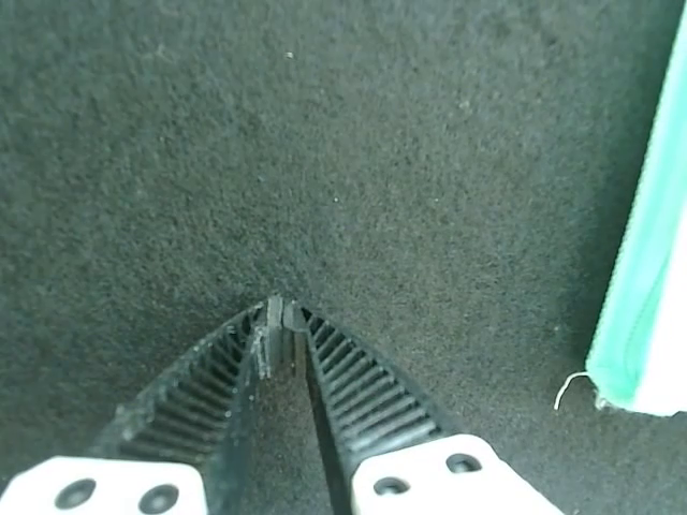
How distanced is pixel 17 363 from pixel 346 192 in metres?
0.12

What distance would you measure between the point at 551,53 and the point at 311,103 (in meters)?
0.07

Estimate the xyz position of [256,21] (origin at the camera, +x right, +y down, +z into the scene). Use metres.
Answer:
(-0.022, -0.065, 0.140)

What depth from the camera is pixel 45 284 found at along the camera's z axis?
0.498ft

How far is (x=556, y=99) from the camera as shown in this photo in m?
0.15

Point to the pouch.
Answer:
[644, 291]

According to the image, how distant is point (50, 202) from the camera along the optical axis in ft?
0.49

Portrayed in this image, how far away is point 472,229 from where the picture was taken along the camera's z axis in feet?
0.51

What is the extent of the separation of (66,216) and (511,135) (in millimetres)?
139

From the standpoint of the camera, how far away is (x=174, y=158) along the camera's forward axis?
0.482ft

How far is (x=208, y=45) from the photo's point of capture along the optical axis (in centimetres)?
14.3

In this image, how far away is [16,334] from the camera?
154 millimetres

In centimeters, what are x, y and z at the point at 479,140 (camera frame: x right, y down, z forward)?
(4.6, -3.5, 15.2)

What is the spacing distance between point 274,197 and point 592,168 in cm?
10.1

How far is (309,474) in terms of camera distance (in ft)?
0.53
